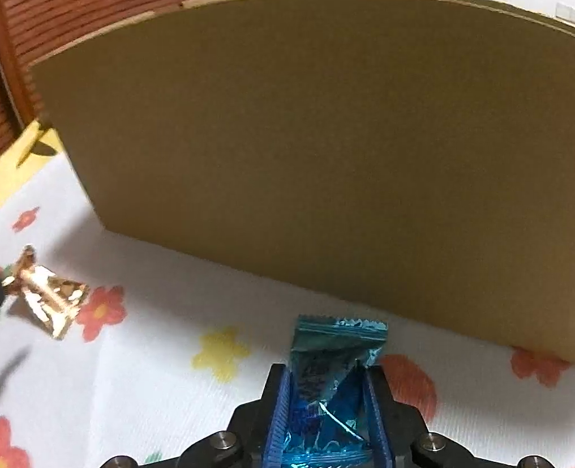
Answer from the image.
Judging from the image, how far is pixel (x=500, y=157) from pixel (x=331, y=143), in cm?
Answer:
4.9cm or so.
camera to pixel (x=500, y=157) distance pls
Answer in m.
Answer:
Around 0.079m.
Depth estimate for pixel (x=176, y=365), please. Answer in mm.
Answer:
Pixel (x=176, y=365) sits about 145mm away.
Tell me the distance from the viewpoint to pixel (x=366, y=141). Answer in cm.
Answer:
Depth: 9.6cm.
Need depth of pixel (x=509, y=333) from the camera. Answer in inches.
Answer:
Approximately 4.8in.
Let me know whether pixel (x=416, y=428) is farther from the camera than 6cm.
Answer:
yes
